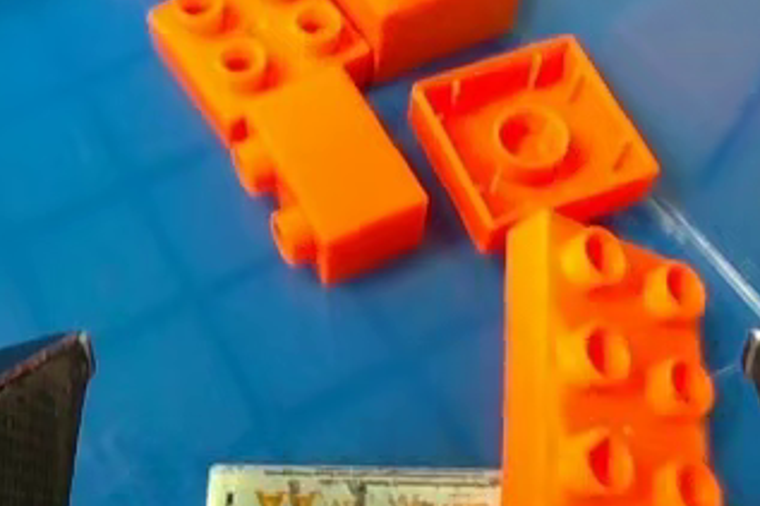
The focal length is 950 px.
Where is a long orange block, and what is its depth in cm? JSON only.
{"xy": [610, 488], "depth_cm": 12.8}
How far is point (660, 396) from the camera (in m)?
0.14
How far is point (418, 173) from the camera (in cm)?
17.0
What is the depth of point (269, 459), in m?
0.14
